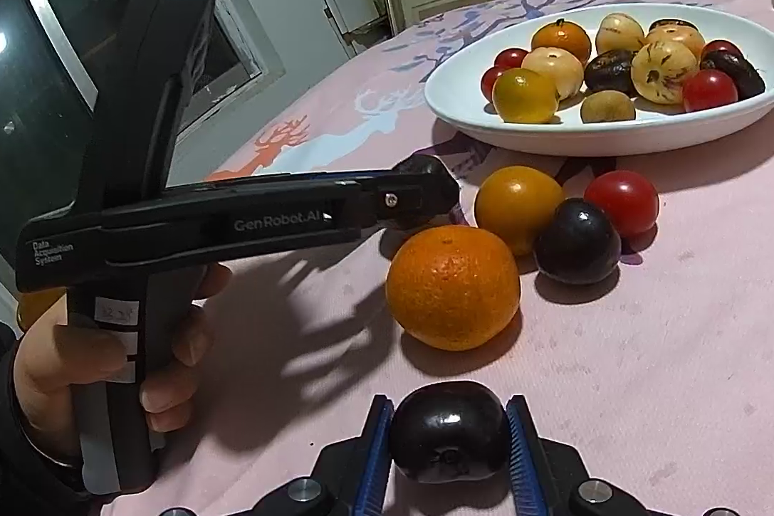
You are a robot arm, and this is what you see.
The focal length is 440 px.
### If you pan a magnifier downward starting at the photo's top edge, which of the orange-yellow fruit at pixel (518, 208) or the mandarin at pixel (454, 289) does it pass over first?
the orange-yellow fruit

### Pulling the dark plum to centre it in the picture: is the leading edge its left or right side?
left

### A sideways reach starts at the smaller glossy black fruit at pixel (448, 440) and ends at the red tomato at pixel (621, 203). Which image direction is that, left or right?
right

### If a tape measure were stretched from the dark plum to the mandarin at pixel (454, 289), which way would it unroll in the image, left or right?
left

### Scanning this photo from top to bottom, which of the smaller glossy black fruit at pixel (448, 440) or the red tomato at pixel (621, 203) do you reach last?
the smaller glossy black fruit

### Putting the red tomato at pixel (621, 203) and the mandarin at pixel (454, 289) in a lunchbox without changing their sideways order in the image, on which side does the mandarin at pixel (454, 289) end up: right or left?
left

